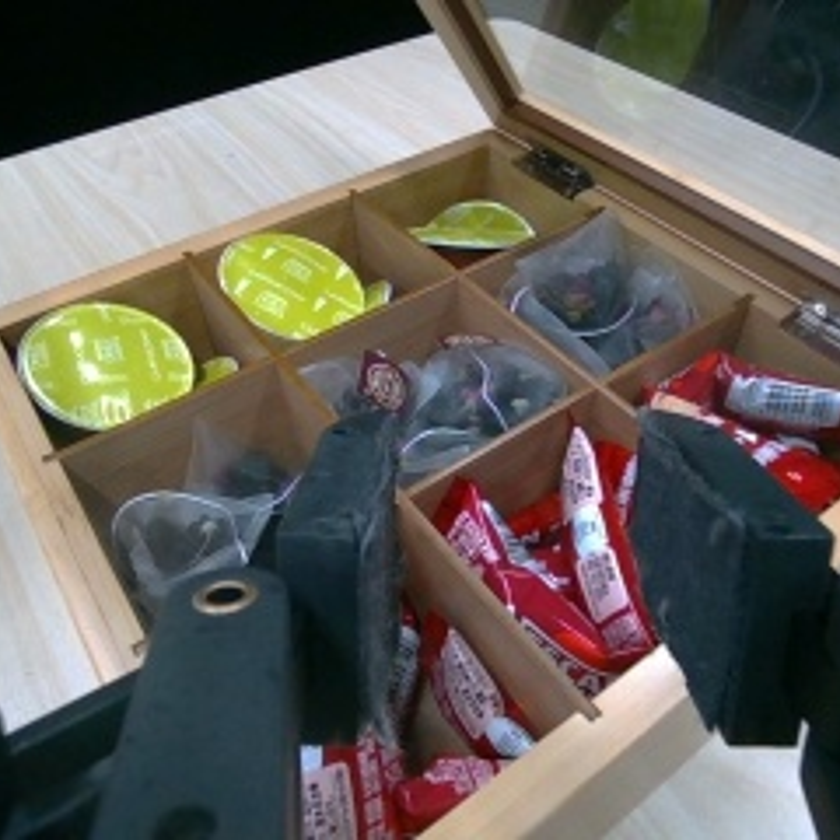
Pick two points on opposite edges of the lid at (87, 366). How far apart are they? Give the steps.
Real size ≈ 4.9 cm
Edges: (32, 392), (169, 329)
Size in the image = √((169 − 32)² + (392 − 329)²) = 151 px
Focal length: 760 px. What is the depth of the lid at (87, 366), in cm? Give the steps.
Distance from the camera = focal length × real size ÷ size in the image = 760 × 4.9 ÷ 151 = 24.7 cm
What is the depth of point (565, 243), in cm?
26.8
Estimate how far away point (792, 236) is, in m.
0.249
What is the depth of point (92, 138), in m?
0.499
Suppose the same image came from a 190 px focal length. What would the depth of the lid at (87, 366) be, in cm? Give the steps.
Distance from the camera = focal length × real size ÷ size in the image = 190 × 4.9 ÷ 151 = 6.2 cm
